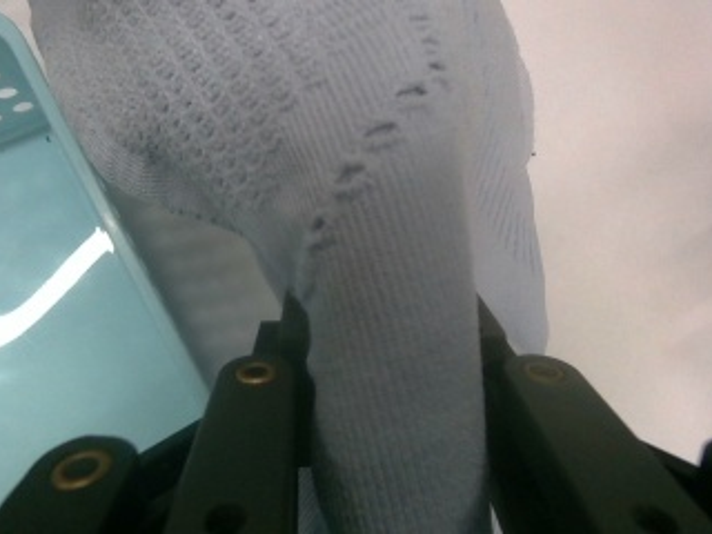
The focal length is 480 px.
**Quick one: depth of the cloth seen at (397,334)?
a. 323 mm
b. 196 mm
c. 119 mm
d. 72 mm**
d

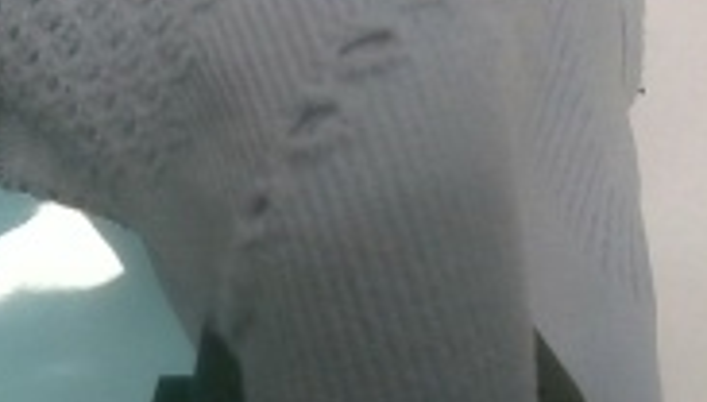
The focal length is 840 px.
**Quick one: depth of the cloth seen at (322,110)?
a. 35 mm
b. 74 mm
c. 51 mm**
b

